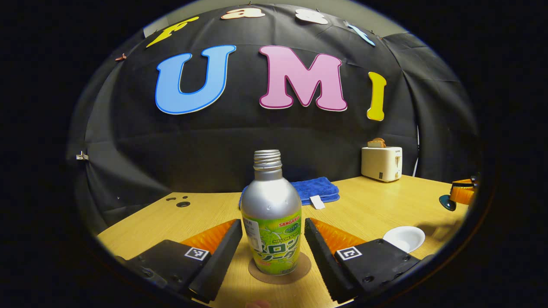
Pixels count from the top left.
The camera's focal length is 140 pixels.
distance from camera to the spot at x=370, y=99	47 cm
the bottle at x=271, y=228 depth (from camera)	10 cm
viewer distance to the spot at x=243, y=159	46 cm
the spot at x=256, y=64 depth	39 cm
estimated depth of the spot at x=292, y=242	11 cm
